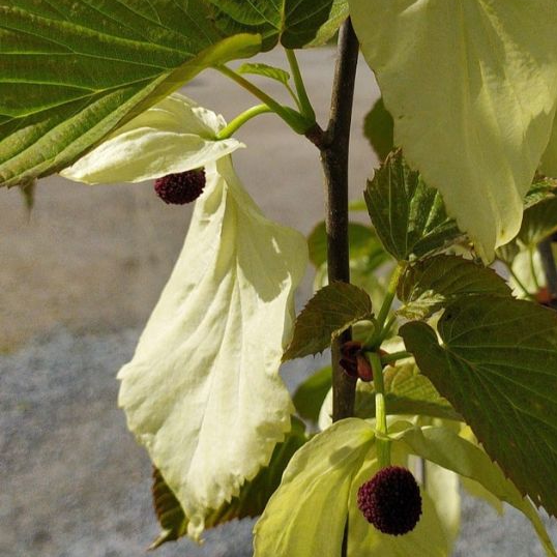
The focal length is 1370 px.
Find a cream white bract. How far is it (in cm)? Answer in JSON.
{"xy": [206, 316], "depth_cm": 43.1}
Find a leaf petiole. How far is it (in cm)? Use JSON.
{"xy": [269, 101], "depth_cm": 40.9}
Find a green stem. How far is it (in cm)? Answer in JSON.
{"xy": [380, 410], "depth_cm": 41.0}
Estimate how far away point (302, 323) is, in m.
0.399
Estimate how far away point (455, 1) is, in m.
0.355
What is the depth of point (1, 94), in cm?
34.5
